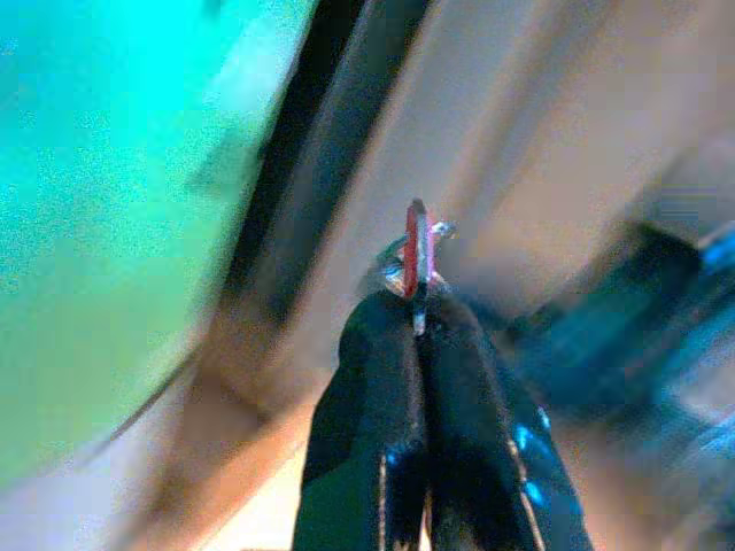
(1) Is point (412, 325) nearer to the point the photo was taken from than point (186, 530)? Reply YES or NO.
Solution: YES.
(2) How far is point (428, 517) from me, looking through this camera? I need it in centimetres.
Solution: 6.8
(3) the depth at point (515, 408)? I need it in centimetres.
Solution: 6.5
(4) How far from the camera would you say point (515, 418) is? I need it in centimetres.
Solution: 6.3
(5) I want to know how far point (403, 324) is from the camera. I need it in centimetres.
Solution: 7.8
